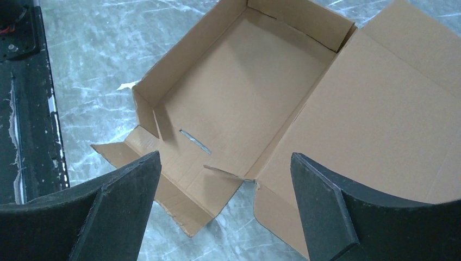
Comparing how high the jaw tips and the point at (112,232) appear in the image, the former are higher.
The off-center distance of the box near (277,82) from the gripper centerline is 7.1 cm right.
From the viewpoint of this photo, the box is 36.8 cm away.
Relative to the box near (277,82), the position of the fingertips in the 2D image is lower.
